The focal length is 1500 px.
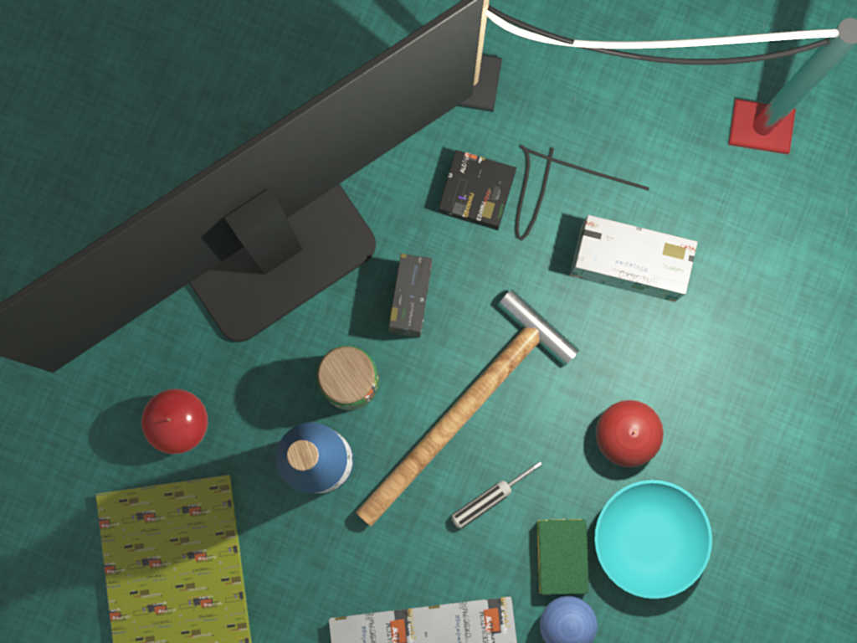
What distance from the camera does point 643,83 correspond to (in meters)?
1.860

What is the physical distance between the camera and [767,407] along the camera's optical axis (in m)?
1.815

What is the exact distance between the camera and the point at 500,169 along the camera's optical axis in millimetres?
1817

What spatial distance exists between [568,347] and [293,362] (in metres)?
0.334

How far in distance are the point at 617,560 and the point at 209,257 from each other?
0.598 m

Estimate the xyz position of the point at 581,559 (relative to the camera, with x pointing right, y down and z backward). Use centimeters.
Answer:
(18.0, 28.1, -176.7)

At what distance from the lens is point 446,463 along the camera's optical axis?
180.6cm

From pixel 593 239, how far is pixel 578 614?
0.437 m

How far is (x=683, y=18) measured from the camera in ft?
6.133

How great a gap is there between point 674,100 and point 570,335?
0.321 m

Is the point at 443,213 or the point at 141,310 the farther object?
the point at 443,213

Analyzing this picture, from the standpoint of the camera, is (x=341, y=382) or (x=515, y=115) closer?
(x=341, y=382)

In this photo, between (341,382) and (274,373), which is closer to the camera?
(341,382)

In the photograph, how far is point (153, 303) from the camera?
1720 mm

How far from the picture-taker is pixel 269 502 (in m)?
1.800

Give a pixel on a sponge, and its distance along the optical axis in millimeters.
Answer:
(562,557), 1768 millimeters

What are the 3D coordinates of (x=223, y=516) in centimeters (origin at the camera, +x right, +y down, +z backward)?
(-24.5, 23.2, -178.6)

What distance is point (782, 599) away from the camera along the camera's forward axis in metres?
1.789
